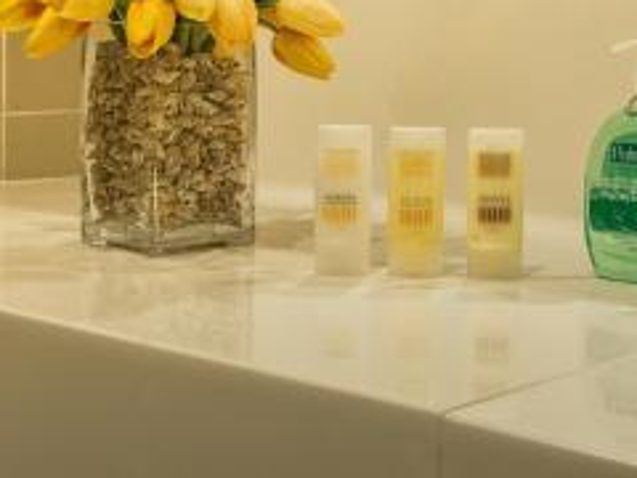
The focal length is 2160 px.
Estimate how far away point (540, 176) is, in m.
1.80
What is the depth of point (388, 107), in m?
1.91
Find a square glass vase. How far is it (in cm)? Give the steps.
Location: (168, 150)
Edges: (163, 49), (173, 250)
Size in pixels = √((173 − 163)² + (250 − 49)²) = 201 px
True size ≈ 15.5 cm
Distance from the camera = focal length × true size / size in pixels = 2160 × 15.5 / 201 = 166.6 cm
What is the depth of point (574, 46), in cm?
178.4
